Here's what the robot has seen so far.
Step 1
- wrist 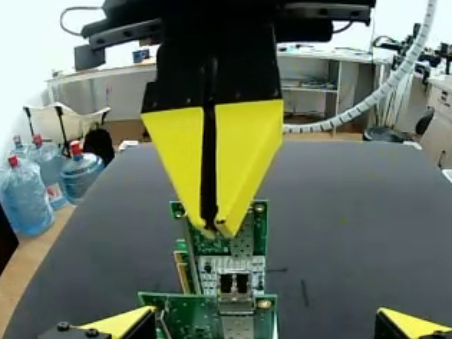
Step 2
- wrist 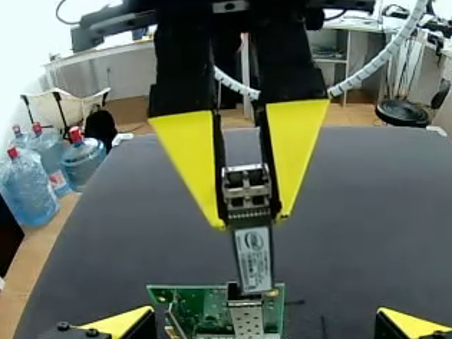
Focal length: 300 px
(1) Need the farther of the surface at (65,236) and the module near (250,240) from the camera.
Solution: the surface at (65,236)
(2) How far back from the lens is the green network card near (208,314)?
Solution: 0.143 meters
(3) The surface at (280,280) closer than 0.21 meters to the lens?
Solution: no
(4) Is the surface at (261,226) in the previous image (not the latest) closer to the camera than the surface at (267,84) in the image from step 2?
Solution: no
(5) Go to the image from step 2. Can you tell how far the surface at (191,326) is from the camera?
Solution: 0.150 meters
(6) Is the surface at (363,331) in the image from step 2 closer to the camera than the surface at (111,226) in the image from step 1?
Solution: yes
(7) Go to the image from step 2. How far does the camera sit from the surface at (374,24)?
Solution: 2.075 meters
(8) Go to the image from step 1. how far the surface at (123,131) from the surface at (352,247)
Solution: 2.976 meters
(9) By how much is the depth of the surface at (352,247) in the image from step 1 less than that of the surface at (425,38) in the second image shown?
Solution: 1.304 meters
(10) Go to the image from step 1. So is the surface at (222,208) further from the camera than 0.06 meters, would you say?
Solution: yes
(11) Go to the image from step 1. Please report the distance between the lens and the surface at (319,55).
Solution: 2.259 meters
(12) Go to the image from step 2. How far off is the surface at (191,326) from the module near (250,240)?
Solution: 0.073 meters
